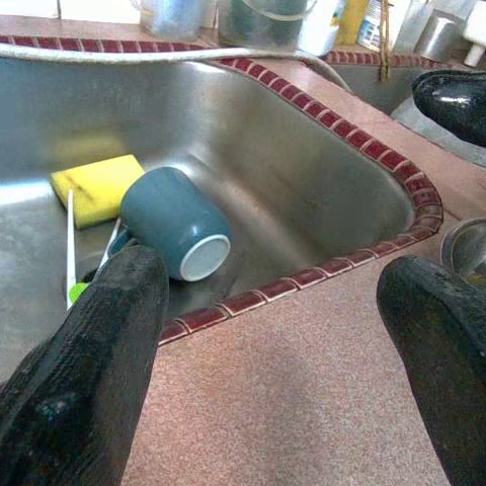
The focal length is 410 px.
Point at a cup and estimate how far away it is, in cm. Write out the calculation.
Location: (168, 215)
Edges: (135, 181), (218, 266)
Size in the image = sqrt((218 - 135)**2 + (266 - 181)**2) = 119 px
Actual size ~ 11.1 cm
Depth = focal length * actual size / size in the image = 410 * 11.1 / 119 = 38.2 cm
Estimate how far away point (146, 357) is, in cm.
8.6
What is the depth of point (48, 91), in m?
0.377
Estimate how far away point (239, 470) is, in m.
0.123
